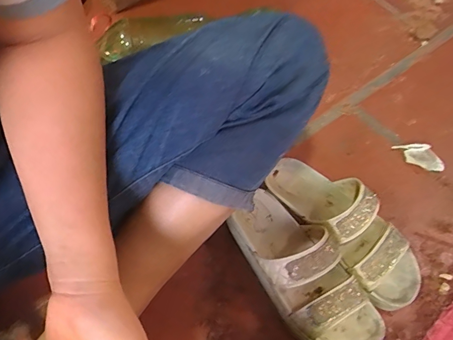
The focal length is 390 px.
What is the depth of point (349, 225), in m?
0.46
